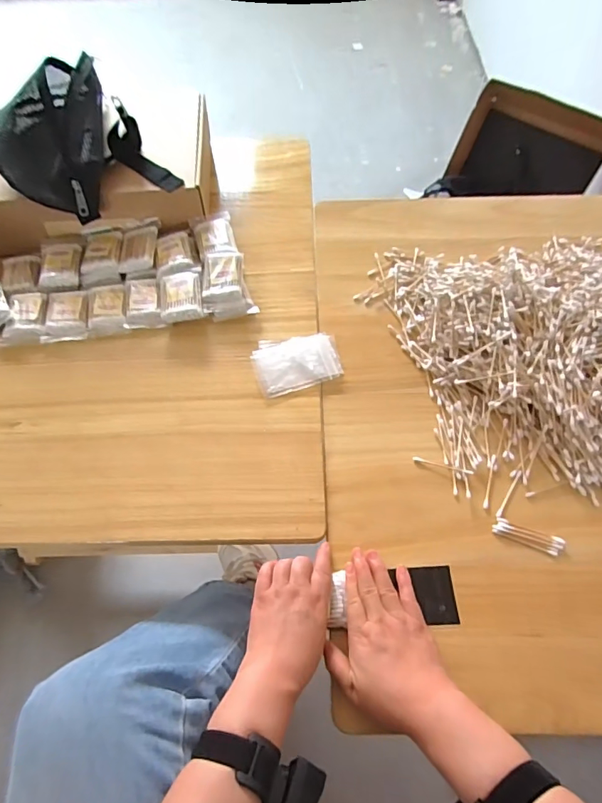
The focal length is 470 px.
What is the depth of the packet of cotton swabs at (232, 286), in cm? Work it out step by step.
Edges: (229, 252), (229, 318)
Physical size ≈ 9.6 cm
Apparent size = 318 - 252 = 66 px
Depth = focal length × physical size / apparent size = 470 × 9.6 / 66 = 68.4 cm
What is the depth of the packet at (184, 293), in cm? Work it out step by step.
Edges: (181, 271), (181, 322)
Physical size ≈ 7.2 cm
Apparent size = 322 - 271 = 51 px
Depth = focal length × physical size / apparent size = 470 × 7.2 / 51 = 66.4 cm
